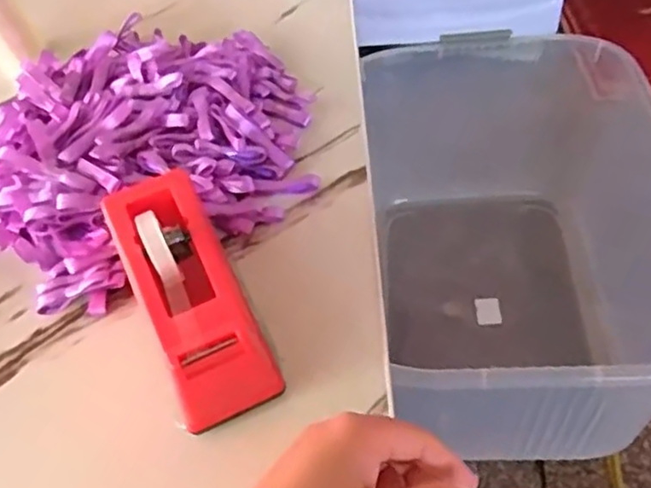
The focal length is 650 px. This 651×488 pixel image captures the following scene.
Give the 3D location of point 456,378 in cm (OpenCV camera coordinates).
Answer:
(10.7, 11.0, 53.2)

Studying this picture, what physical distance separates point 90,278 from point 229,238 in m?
0.099

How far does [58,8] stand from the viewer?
2.407ft

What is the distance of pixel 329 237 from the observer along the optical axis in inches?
18.17

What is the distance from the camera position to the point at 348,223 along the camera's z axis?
46.8cm

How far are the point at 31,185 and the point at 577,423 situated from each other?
55.5cm

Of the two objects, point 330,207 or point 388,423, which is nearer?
point 388,423

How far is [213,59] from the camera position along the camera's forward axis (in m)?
0.553

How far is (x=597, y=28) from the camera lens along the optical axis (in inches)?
70.57

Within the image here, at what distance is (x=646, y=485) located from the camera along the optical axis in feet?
3.382

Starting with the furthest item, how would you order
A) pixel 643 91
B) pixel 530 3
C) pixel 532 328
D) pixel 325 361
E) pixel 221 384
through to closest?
pixel 530 3
pixel 532 328
pixel 643 91
pixel 325 361
pixel 221 384

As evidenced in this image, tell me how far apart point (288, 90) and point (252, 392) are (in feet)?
0.974

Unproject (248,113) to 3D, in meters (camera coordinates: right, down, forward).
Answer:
(-0.061, -0.103, 0.509)

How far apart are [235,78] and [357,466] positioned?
0.370 meters

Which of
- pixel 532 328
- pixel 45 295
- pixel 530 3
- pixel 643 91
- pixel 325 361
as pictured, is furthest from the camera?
pixel 530 3

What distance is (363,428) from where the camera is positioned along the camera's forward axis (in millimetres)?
293

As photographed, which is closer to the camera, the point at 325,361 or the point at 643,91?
the point at 325,361

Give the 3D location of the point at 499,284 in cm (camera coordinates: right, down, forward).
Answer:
(23.9, 5.6, 89.1)

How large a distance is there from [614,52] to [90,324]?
2.208 feet

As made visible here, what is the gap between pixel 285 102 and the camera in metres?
0.555

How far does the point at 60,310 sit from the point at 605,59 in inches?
27.06

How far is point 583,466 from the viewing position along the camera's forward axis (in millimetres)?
1076

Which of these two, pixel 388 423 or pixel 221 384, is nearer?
pixel 388 423
